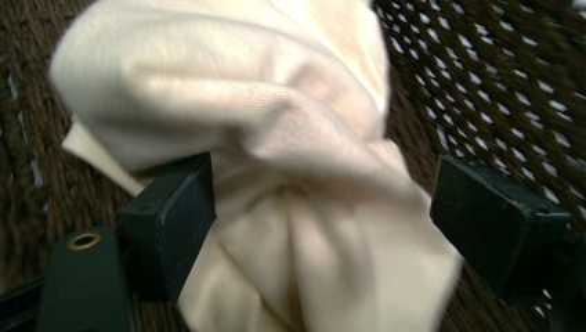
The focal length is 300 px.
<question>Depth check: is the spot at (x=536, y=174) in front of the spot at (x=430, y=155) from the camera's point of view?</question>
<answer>yep</answer>
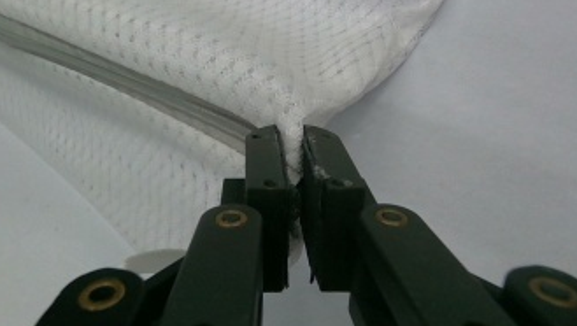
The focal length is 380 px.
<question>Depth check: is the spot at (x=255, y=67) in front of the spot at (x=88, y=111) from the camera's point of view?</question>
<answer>yep</answer>
